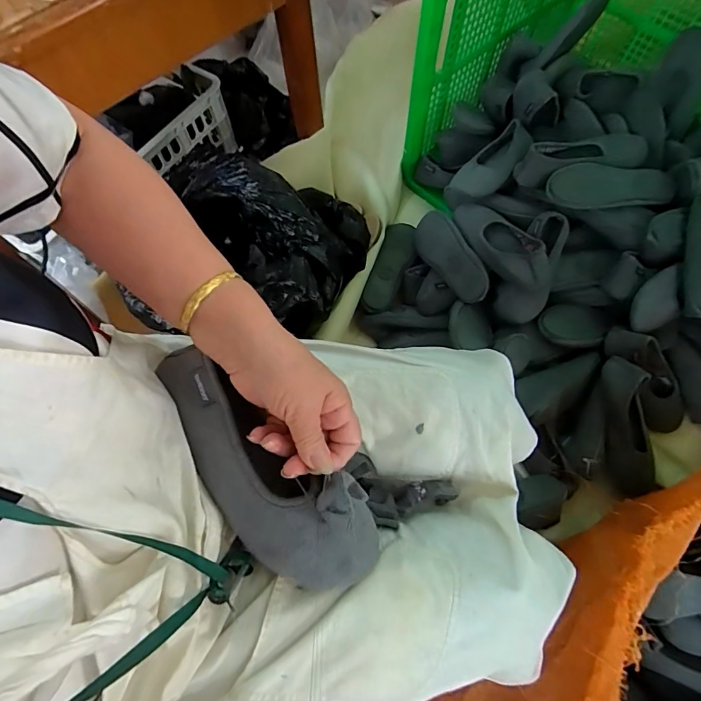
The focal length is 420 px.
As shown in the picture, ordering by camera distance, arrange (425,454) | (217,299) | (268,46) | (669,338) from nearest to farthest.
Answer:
1. (217,299)
2. (425,454)
3. (669,338)
4. (268,46)

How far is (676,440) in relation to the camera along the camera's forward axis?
0.82 meters

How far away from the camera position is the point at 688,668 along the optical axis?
540 mm

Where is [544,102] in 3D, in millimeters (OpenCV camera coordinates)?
(409, -524, 880)

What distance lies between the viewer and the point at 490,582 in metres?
0.33

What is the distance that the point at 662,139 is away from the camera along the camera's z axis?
3.195 feet

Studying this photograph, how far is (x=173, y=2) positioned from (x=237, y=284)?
0.41 metres

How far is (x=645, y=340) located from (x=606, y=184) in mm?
318

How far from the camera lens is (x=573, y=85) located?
0.92m

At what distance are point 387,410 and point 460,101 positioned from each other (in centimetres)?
84.2

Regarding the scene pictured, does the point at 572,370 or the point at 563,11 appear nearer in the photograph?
the point at 572,370

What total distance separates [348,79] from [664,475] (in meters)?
1.30

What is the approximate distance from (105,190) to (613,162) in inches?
35.74

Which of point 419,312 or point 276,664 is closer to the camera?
point 276,664

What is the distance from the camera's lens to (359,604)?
32.6 centimetres

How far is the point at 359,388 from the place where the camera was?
40.1cm

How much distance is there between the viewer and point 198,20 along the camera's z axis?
511 millimetres

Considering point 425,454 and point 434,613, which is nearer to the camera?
point 434,613

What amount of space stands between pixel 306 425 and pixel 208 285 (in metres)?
0.12

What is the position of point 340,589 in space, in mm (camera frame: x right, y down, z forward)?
(-8, 192, 334)

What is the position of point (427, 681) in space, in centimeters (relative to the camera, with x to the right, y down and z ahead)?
(6.0, 25.9, 32.6)

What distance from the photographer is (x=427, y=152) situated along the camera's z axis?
39.30 inches

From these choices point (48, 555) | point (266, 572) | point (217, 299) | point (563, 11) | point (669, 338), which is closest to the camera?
point (48, 555)
